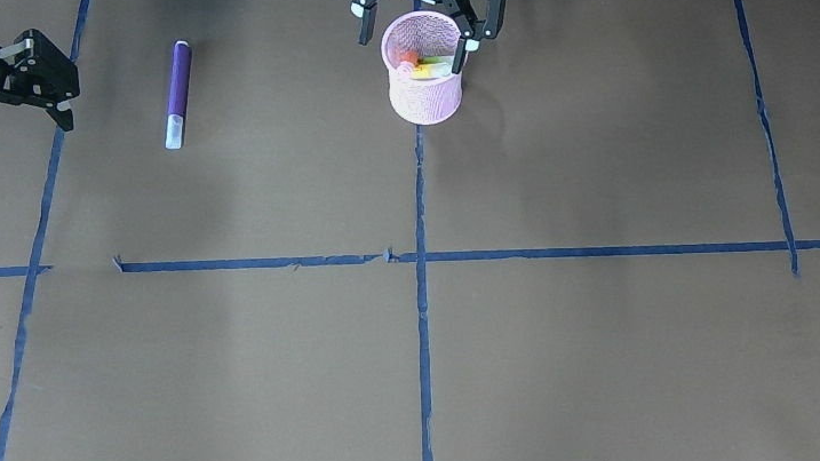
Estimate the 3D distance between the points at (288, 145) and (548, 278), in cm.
32.1
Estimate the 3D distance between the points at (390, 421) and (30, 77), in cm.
44.2
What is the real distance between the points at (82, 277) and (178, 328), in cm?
11.7
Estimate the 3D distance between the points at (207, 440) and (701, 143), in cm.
61.2
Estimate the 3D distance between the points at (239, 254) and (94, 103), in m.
0.251
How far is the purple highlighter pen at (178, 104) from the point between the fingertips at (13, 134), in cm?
22.6
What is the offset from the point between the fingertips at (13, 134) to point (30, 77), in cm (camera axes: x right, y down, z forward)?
3.7, -4.4, -4.1
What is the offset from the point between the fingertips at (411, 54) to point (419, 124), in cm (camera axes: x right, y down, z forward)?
-0.3, 5.9, 14.9
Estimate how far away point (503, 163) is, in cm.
88.5
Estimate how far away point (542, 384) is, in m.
0.786
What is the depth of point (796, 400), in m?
0.789
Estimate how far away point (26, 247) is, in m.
0.818
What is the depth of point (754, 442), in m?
0.774
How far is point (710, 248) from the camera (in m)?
0.851
